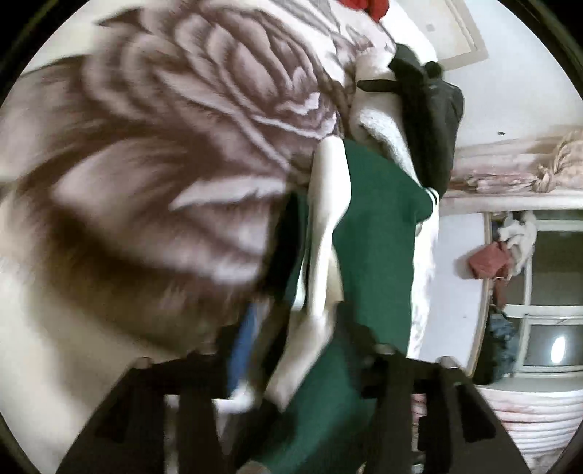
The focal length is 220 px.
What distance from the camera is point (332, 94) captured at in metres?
0.245

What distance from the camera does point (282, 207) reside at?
187 millimetres

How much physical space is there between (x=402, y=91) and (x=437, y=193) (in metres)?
0.169

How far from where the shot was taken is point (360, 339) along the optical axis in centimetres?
8.6

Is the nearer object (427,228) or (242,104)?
(242,104)

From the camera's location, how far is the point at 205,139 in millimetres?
135

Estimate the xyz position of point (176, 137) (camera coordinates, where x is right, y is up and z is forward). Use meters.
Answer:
(-0.077, 0.074, 0.120)

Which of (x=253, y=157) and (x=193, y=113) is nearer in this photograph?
(x=193, y=113)

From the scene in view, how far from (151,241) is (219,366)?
0.287 ft

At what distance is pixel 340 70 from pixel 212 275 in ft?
1.144

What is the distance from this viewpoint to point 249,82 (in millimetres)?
156

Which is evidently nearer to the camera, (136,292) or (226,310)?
(136,292)

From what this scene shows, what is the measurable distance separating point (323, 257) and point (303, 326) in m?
0.055

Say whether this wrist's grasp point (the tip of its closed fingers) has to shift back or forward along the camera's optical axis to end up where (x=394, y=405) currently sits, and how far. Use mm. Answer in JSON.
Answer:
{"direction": "back", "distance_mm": 81}

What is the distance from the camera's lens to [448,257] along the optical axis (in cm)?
119.4

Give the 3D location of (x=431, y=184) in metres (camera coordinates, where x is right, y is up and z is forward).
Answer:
(0.210, 0.097, 0.281)

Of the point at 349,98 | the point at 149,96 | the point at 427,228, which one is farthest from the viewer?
the point at 427,228

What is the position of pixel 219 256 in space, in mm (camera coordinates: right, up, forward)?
(-51, -6, 147)

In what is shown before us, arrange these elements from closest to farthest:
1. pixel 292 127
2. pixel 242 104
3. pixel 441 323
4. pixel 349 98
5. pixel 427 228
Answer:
1. pixel 242 104
2. pixel 292 127
3. pixel 349 98
4. pixel 427 228
5. pixel 441 323

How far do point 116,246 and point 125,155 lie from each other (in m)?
0.055

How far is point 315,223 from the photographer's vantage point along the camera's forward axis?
170 millimetres

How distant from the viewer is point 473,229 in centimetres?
109.7

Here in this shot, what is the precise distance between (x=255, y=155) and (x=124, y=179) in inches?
4.02

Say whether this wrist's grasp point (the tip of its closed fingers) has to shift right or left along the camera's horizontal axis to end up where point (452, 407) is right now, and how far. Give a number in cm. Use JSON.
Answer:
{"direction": "right", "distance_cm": 5.3}

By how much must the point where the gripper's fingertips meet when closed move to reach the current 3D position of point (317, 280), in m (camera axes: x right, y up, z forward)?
(0.018, 0.011, 0.031)

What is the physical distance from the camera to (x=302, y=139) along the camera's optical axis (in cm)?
20.4

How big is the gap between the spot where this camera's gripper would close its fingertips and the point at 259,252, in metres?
0.057
